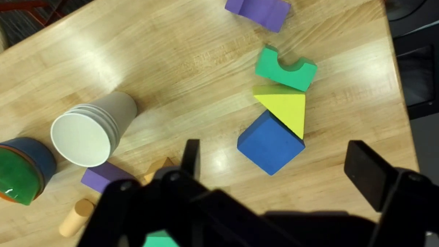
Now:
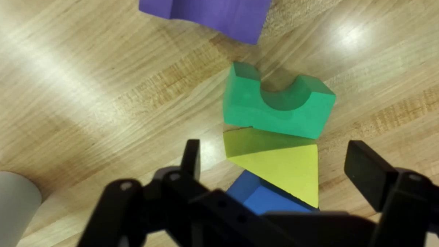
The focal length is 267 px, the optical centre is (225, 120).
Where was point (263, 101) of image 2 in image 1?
[277, 64]
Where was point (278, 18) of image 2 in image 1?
[293, 23]
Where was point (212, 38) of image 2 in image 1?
[255, 29]
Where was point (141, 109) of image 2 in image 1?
[208, 65]
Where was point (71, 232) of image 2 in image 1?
[146, 141]
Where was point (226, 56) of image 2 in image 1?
[261, 40]
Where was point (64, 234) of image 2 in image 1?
[141, 142]
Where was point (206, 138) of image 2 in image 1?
[242, 88]
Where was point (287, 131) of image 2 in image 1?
[288, 84]
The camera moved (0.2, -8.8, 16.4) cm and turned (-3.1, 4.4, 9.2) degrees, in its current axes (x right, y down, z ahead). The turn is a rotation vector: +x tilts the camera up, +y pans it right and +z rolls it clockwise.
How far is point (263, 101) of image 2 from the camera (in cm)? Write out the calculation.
In image 1: (277, 64)
Lens distortion: small
Without the rotation = (277, 64) rotated by (3.1, -4.4, -9.2) degrees = (246, 43)
Parallax in y = 43 − 101 = -58 px
Pixels from centre = 43 − 120 = -77 px
Depth = (focal length × move down − pixels from centre × move ahead) ÷ parallax = (267 × (-8.8) − (-77) × 16.4) ÷ (-58) = (-2349.6 − (-1262.8)) ÷ (-58) = -1086.8 ÷ (-58) = 18.7 cm
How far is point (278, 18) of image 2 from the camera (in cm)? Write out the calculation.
In image 1: (293, 23)
Lens distortion: small
Without the rotation = (293, 23) rotated by (3.1, -4.4, -9.2) degrees = (255, 0)
Parallax in x = 255 − 278 = -23 px
Pixels from centre = 255 − 225 = 30 px
Depth = (focal length × move right − pixels from centre × move ahead) ÷ parallax = (267 × 0.2 − 30 × 16.4) ÷ (-23) = (53.4 − 492) ÷ (-23) = -438.6 ÷ (-23) = 19.1 cm
